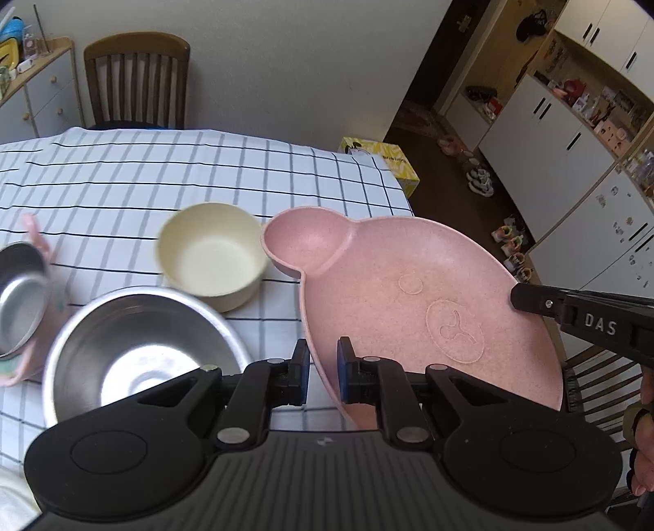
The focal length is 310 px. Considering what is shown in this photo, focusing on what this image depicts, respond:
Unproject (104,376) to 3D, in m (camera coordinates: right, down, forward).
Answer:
(-0.210, 0.100, 0.224)

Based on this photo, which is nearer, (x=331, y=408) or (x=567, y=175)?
(x=331, y=408)

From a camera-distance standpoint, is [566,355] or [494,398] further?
[566,355]

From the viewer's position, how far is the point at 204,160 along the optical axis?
1.347 ft

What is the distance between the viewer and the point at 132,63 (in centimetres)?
71.7

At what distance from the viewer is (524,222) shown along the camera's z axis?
1.778m

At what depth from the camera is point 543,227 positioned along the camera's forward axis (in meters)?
1.568

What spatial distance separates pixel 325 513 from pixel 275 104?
119.6cm

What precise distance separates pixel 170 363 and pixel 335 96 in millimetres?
1077

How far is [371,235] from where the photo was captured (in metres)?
0.220

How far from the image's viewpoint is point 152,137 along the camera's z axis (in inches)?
16.17

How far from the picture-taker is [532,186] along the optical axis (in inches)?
64.24

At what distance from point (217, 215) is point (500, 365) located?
0.981ft

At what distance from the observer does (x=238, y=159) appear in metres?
0.430

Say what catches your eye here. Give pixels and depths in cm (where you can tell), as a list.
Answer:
- pink bear-shaped plate [409, 294]: 21.1 cm
- smaller steel bowl [21, 298]
- cream bowl [213, 253]: 33.5 cm
- large steel bowl [135, 351]: 24.8 cm
- wooden chair [137, 82]: 78.2 cm
- table [164, 176]: 37.5 cm

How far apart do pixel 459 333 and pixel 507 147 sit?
2.262 meters

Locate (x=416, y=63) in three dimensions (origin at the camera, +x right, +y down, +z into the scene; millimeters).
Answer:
(338, -765, 891)

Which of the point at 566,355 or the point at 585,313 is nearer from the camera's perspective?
the point at 585,313
